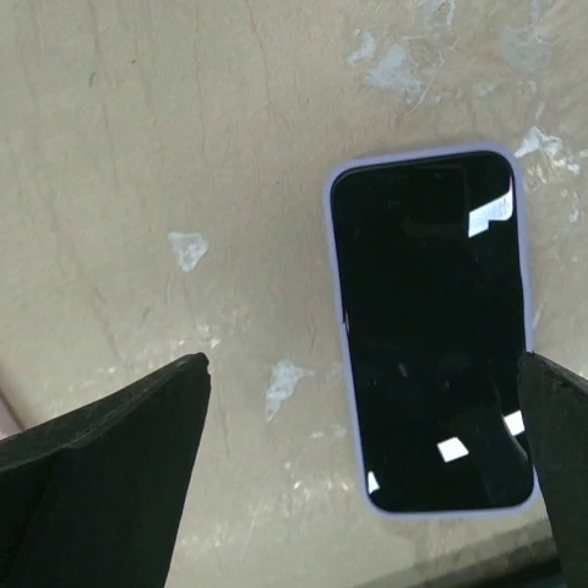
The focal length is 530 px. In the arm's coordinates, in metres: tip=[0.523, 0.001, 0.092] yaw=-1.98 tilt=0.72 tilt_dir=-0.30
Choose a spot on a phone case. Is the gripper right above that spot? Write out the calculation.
Phone case: pixel (488, 146)
Going straight down, the gripper lands at: (376, 350)
Error right in the image ~ 0.041 m
Error up in the image ~ 0.078 m
Image right, in the arm's axes = (cos(yaw), sin(yaw)) = (cos(-1.98), sin(-1.98)) = (-0.398, -0.917)
Image up, in the arm's axes = (-sin(yaw), cos(yaw)) = (0.917, -0.398)
Move = error right * image right + error up * image up = 0.041 * (-0.398, -0.917) + 0.078 * (0.917, -0.398) = (0.055, -0.069) m
New position = tip + move = (0.523, 0.001) + (0.055, -0.069) = (0.578, -0.068) m
Distance to move = sqrt(0.055**2 + (-0.069)**2) = 0.088 m
Lined up (within 0.02 m)? 0.088 >= 0.02, so no
